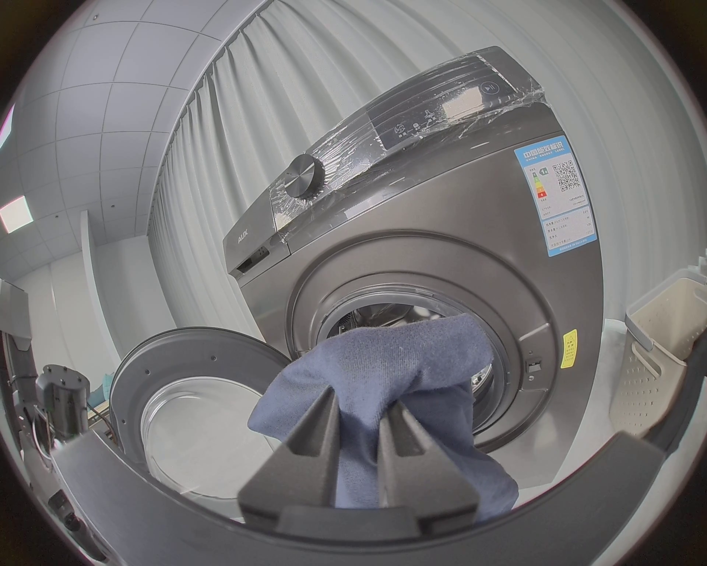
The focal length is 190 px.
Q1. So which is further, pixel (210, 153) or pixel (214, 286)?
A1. pixel (214, 286)

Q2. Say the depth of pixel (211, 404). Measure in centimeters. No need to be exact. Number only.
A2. 26

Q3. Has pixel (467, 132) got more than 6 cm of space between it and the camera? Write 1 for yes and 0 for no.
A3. 1

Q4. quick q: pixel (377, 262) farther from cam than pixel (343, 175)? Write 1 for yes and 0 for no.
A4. 1

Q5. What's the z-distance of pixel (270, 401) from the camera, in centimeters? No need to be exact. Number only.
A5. 10

